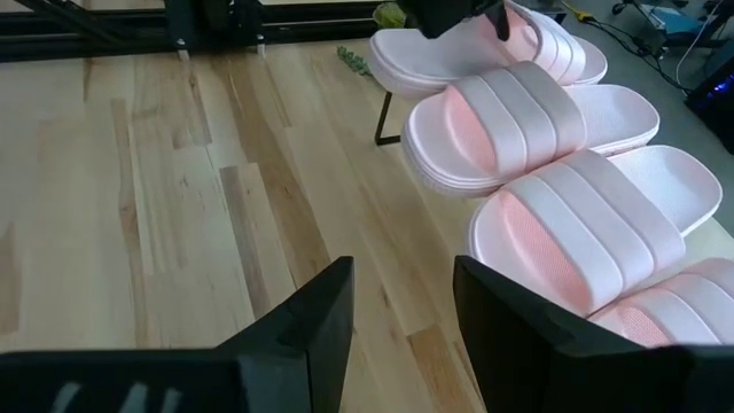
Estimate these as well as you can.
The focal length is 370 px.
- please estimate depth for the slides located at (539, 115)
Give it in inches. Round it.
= 11
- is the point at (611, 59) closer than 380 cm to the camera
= yes
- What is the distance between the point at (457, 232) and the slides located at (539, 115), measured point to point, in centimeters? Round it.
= 21
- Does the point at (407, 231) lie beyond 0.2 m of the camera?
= yes
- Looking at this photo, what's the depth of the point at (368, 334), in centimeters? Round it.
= 36
